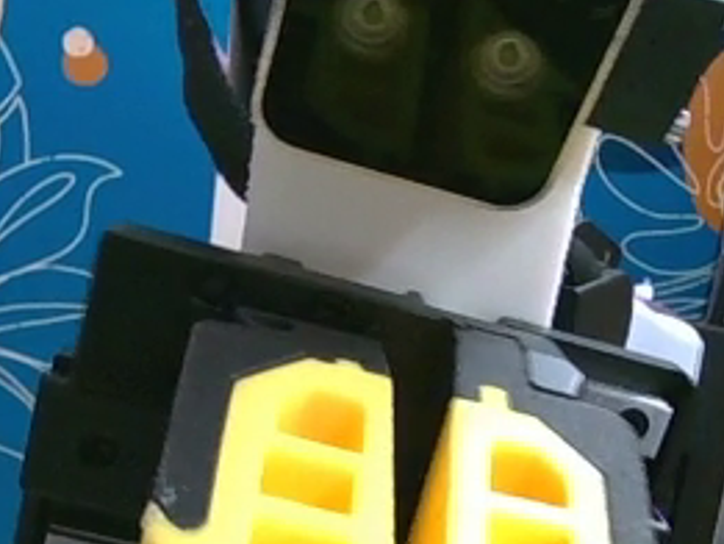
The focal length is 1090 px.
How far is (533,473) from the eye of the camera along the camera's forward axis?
0.439ft

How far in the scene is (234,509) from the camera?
0.11 m

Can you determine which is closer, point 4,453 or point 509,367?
point 509,367

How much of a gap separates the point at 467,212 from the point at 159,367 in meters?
0.05

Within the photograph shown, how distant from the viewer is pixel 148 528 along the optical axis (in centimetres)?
10.7

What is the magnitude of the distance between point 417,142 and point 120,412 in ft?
0.19

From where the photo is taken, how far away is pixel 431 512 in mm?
131

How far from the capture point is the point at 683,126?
75.6 centimetres

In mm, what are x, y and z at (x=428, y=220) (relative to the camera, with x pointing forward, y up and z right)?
(165, 7, 10)

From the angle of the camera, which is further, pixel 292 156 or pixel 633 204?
pixel 633 204

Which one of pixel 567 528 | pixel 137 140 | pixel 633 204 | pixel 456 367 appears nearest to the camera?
pixel 567 528

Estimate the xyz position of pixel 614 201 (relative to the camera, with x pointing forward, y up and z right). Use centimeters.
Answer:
(75.5, 4.7, 17.3)

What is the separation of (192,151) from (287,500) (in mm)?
598

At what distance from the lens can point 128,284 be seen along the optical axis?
0.15 meters

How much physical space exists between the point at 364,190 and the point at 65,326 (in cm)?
56.8

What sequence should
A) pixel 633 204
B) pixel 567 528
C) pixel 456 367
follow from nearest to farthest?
pixel 567 528 → pixel 456 367 → pixel 633 204

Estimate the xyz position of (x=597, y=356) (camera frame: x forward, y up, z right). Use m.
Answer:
(0.178, -0.014, 0.039)

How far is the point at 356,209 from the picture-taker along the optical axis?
0.16m

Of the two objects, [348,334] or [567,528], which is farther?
[348,334]

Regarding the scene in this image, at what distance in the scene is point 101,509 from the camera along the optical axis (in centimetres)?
16.3

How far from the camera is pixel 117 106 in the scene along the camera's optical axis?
26.94 inches

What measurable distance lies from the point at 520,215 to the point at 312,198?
0.101 ft
